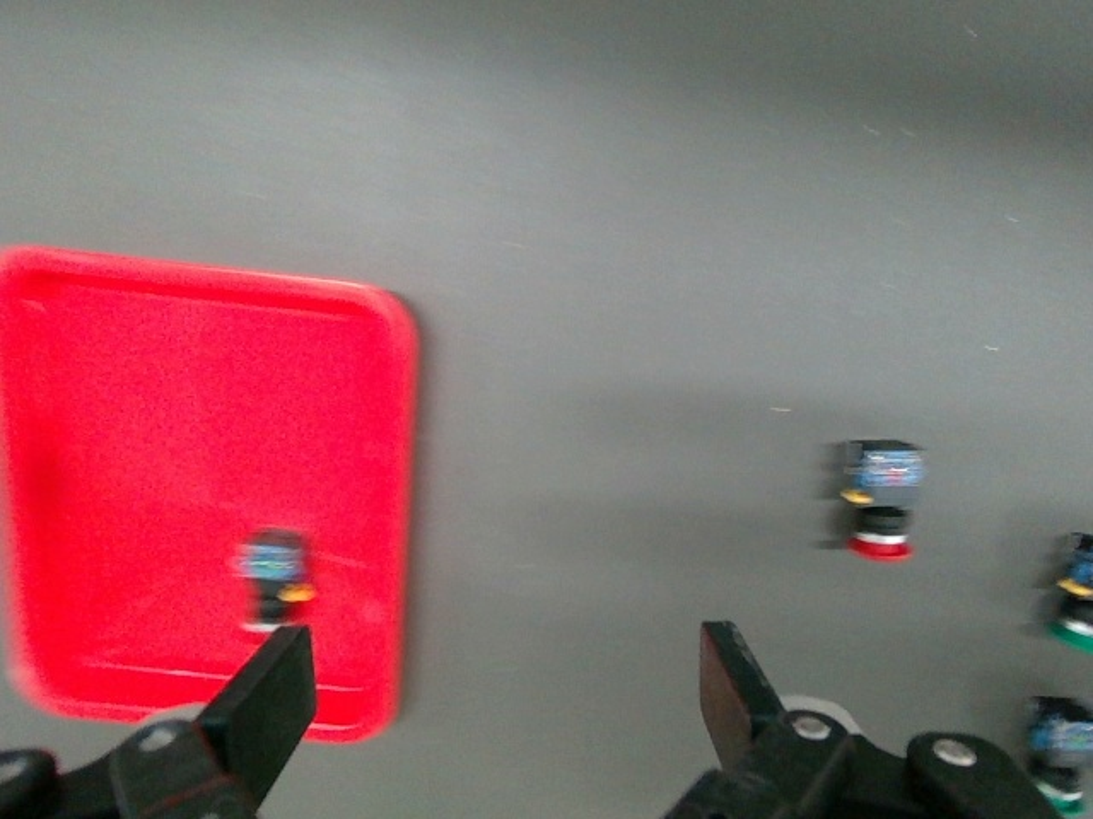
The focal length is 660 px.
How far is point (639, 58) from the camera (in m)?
0.393
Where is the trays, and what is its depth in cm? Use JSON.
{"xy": [212, 461], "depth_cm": 45.7}
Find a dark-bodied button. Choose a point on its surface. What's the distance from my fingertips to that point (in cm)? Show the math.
Where the fingertips would meet: pixel (510, 666), depth ≈ 16.4 cm
Dark-bodied button: pixel (272, 574), depth ≈ 44.5 cm
Ahead = object depth - fingertip depth = 44.5 - 16.4 = 28.1 cm
Right of the fingertips ≈ -17.8 cm
Down from the fingertips ≈ 4.4 cm
Straight-line distance = √(ahead² + right² + down²) = √(28.1² + (-17.8)² + 4.4²) = 33.6 cm
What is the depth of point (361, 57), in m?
0.394
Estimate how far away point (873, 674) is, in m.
0.495
